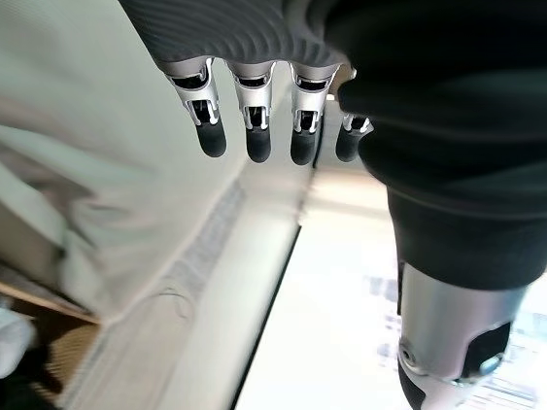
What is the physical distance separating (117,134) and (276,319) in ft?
6.131

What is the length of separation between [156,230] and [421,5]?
0.487m

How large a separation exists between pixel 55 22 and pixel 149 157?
0.527 ft

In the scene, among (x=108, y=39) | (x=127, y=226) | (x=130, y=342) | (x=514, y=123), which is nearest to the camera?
(x=514, y=123)

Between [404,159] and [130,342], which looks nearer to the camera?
[404,159]

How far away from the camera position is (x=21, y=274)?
0.417m

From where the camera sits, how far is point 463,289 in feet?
0.220

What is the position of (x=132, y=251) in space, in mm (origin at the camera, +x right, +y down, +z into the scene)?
(-225, 75, 486)

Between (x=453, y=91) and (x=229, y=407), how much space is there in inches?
83.01

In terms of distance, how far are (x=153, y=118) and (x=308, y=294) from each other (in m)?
1.886

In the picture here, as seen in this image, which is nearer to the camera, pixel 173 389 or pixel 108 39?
pixel 108 39

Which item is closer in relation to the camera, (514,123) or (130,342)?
(514,123)

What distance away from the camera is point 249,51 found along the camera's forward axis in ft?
0.274

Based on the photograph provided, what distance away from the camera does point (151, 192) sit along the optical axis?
17.05 inches

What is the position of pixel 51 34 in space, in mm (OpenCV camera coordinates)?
(-199, -153, 283)

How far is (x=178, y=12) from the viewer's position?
76 mm

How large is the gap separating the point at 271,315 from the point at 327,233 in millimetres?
734

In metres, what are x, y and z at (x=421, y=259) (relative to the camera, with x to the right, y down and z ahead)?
(0.035, 0.013, 0.071)

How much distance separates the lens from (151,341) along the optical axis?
3.368 ft

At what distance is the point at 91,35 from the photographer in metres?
0.299

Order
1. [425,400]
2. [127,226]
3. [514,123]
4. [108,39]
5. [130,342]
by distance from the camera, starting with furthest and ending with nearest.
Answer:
[130,342] > [127,226] > [108,39] > [425,400] > [514,123]

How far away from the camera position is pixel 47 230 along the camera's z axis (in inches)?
16.46

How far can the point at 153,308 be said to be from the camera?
3.328 ft
